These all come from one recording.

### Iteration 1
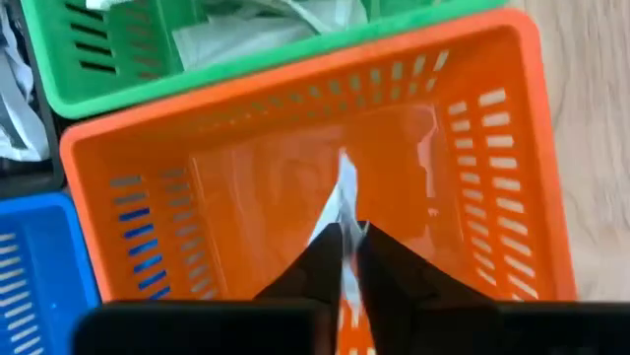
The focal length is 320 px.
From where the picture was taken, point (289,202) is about 16 cm away.

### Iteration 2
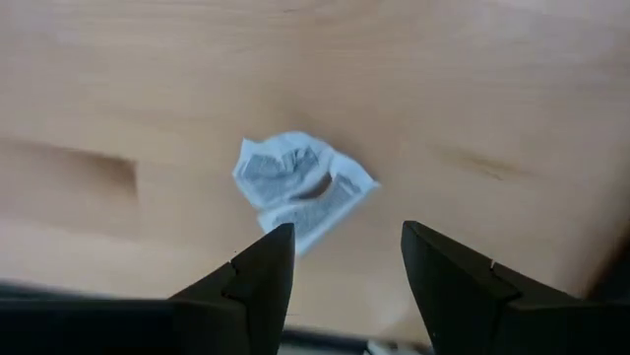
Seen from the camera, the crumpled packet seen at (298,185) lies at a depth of 15 cm.
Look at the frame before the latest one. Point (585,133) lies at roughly 13 cm from the camera.
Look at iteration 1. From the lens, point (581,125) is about 13 cm away.
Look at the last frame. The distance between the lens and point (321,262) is 17 cm.
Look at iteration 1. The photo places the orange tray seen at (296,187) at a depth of 15 cm.
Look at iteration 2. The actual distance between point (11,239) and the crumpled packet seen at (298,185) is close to 16 cm.
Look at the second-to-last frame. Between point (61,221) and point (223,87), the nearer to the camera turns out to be point (223,87).
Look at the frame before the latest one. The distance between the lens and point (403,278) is 7 cm.
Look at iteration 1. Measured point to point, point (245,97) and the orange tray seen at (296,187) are 6 cm apart.
